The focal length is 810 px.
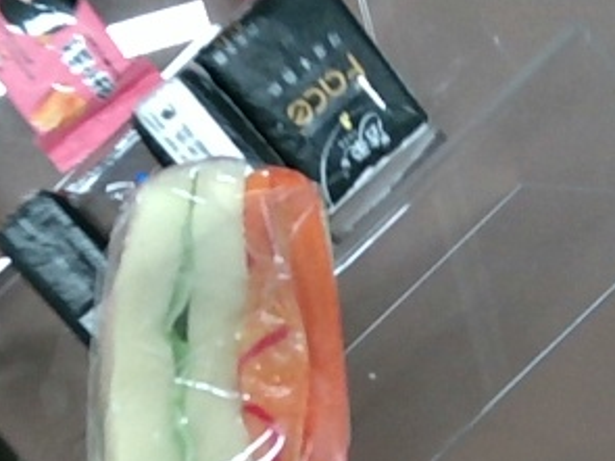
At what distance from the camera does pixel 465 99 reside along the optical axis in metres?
0.422

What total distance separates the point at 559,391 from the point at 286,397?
34.2 cm

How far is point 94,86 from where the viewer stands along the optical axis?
0.330 metres

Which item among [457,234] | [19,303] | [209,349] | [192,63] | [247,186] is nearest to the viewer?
[209,349]

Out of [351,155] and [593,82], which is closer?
[351,155]

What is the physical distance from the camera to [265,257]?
150 millimetres

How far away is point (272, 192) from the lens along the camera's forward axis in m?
0.160

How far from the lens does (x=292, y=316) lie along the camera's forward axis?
14.4 cm

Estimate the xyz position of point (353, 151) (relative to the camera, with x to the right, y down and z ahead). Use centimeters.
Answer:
(1.6, -2.7, 29.1)

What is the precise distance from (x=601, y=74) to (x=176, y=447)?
36.9cm

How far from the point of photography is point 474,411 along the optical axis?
0.434 meters

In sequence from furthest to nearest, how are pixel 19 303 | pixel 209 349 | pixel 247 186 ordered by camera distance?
pixel 19 303
pixel 247 186
pixel 209 349

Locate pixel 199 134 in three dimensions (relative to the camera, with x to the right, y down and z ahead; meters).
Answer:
(-0.035, -0.030, 0.259)

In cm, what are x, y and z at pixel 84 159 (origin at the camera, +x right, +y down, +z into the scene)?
(-9.0, -2.8, 32.4)

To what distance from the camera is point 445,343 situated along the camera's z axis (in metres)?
0.429

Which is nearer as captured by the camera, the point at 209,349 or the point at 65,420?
the point at 209,349

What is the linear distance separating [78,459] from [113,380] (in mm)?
292

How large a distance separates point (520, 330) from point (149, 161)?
22.9 centimetres

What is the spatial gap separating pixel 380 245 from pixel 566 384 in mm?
132

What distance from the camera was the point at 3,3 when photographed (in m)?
0.320

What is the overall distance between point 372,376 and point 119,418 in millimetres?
304

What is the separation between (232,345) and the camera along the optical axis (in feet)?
0.453
